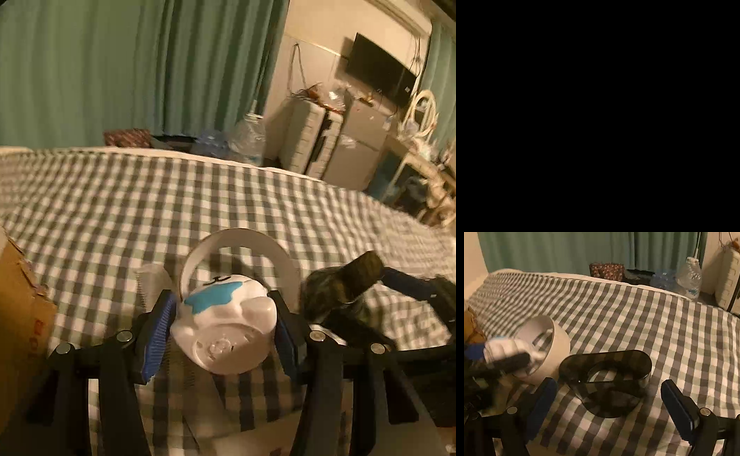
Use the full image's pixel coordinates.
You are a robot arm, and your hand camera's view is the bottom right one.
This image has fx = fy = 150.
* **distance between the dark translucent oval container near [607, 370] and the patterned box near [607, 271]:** 138.6 cm
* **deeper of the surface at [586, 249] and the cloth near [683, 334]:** the surface at [586, 249]
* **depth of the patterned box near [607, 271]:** 133.7 cm
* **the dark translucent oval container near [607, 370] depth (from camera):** 15.5 cm
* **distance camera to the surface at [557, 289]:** 27.3 cm
